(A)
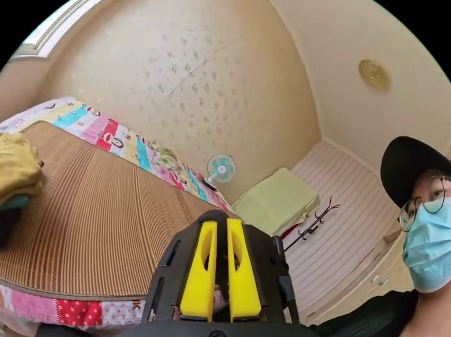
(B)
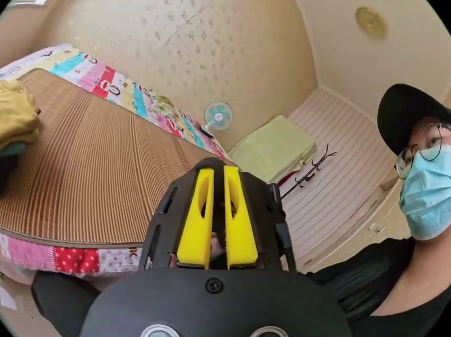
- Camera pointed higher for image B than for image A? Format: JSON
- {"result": "no"}
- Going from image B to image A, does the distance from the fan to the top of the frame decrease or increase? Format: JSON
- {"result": "increase"}
